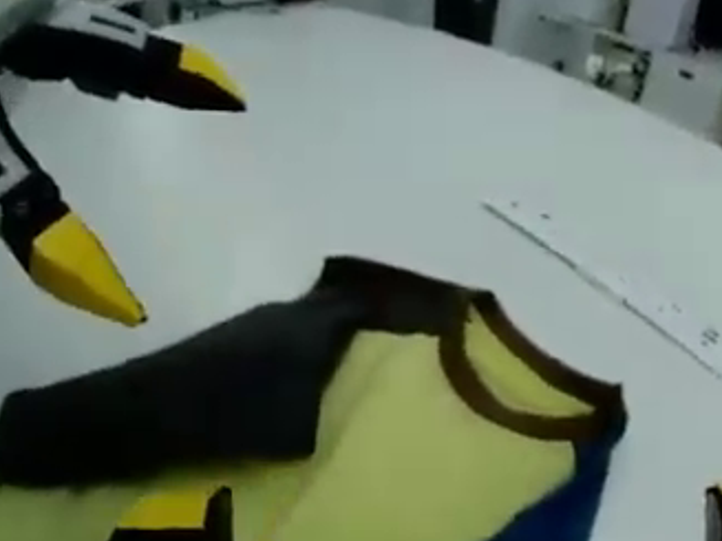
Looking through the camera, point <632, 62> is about 318.7 cm away.
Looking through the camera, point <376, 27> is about 127.0 cm away.
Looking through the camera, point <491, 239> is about 41.2 cm away.
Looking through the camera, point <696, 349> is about 29.4 cm away.
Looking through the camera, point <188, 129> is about 64.2 cm away.
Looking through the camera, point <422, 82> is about 79.9 cm away.
